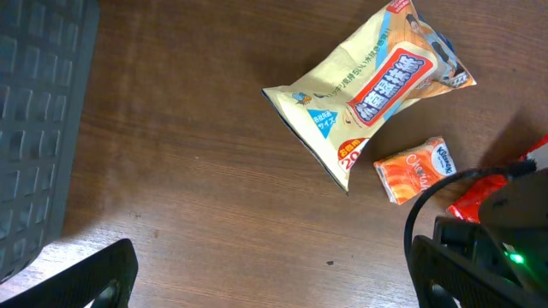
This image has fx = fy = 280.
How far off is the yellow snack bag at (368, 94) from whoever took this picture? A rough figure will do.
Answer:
29 centimeters
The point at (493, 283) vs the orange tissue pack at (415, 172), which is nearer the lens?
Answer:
The point at (493, 283)
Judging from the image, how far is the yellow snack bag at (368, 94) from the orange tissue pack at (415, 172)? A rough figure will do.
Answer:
10 centimeters
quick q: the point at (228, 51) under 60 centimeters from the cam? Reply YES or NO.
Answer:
YES
